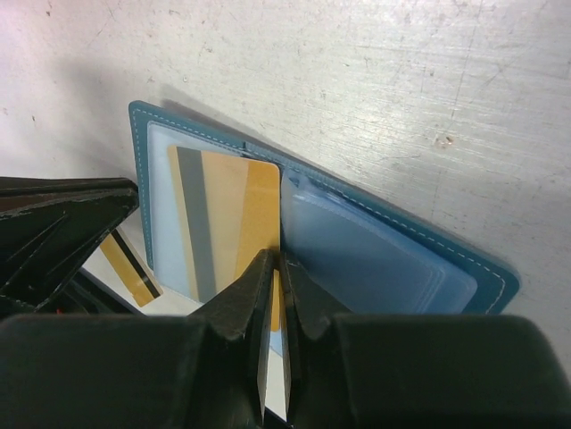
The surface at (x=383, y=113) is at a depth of 4.1in.
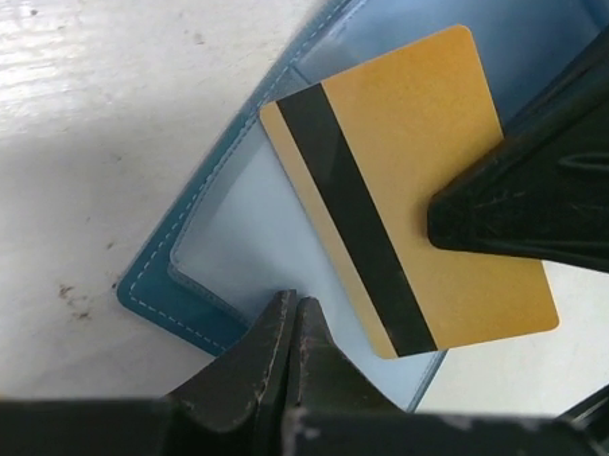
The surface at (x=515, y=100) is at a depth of 6.5in.
